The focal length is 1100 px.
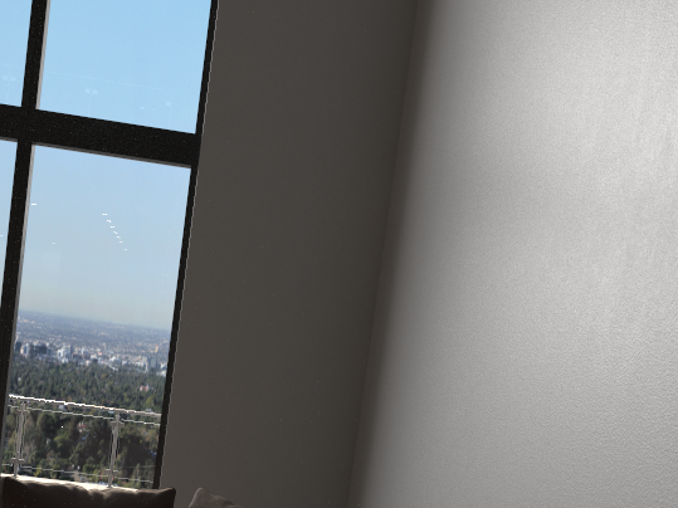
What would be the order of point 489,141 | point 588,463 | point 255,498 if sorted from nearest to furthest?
1. point 588,463
2. point 489,141
3. point 255,498

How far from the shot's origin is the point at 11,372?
5555 millimetres

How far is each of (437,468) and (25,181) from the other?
2.76 metres

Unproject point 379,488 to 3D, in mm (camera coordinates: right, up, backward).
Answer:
(182, -1029, -4794)

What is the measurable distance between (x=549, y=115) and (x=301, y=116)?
243cm

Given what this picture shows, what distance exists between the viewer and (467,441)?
356 centimetres

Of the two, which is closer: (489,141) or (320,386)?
(489,141)

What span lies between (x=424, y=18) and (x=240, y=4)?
2.89ft

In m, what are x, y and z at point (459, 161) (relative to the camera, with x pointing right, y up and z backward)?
(0.45, 0.33, -4.30)

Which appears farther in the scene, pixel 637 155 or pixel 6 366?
pixel 6 366

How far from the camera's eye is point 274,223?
5540mm

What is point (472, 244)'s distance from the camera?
3.91 metres

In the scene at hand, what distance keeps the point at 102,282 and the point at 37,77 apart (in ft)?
3.38

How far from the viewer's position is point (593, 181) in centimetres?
286

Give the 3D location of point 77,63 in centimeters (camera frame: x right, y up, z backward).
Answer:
(-131, 93, -572)

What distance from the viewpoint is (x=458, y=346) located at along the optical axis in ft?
12.7

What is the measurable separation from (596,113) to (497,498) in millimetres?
1084

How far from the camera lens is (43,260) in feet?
18.4

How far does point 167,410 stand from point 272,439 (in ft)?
1.85

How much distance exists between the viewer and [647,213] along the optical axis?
2492 millimetres

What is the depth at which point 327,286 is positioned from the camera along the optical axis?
5.56 meters

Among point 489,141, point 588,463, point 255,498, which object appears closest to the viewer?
point 588,463
